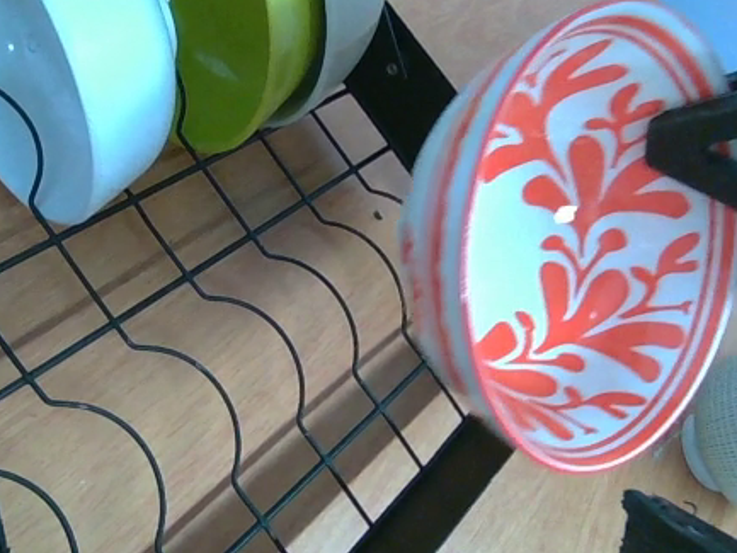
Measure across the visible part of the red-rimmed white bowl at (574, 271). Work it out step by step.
True size ≈ 10.7 cm
Edge pixels: (550, 28), (602, 469)
Size in pixels = sqrt((602 - 550)^2 + (469 - 28)^2) = 444 px
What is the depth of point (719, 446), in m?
0.355
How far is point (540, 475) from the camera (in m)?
0.340
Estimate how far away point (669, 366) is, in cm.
19.4
